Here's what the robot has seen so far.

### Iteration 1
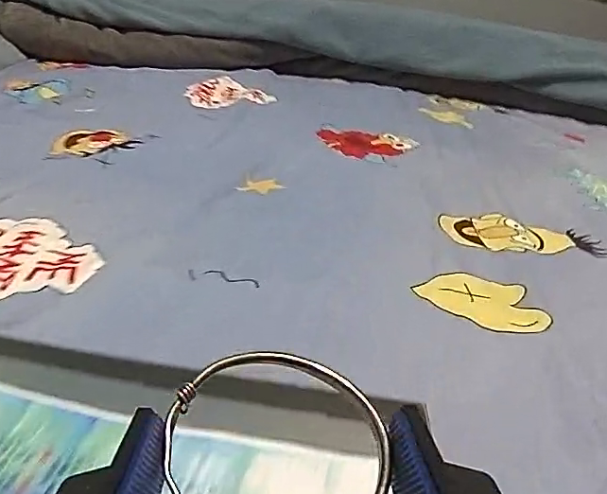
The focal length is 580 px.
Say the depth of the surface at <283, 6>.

112.1 centimetres from the camera.


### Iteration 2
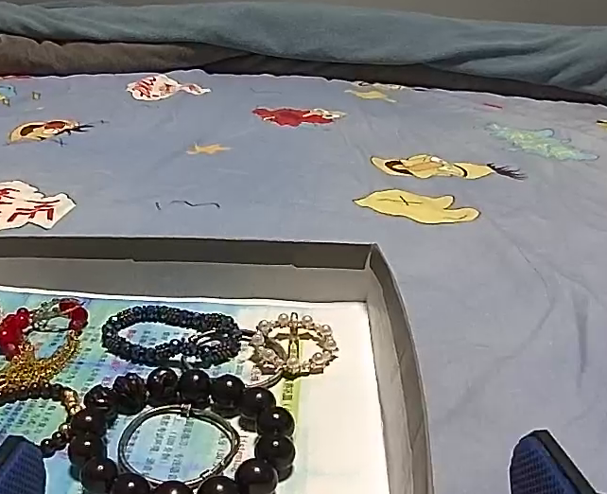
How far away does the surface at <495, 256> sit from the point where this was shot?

That's 38.2 centimetres.

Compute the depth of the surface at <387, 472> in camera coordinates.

About 19.7 centimetres.

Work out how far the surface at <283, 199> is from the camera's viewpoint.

I'd estimate 47.7 centimetres.

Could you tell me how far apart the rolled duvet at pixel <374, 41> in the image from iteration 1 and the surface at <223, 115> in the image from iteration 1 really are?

Looks like 43.4 centimetres.

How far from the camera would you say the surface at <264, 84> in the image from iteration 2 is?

About 107.1 centimetres.

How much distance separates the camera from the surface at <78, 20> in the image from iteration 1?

Roughly 113.4 centimetres from the viewpoint.

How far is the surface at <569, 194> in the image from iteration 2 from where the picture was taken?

Around 52.8 centimetres.

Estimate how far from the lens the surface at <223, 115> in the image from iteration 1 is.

Approximately 81.7 centimetres.

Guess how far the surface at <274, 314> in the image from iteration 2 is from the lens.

The camera is 30.2 centimetres from the surface at <274, 314> in the image from iteration 2.

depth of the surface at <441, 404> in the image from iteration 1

Approximately 30.0 centimetres.

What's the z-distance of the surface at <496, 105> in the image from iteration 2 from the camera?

Estimated at 102.6 centimetres.

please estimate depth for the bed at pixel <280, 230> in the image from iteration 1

Close to 49.4 centimetres.

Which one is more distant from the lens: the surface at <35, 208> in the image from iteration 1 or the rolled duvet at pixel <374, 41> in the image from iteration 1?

Farther: the rolled duvet at pixel <374, 41> in the image from iteration 1

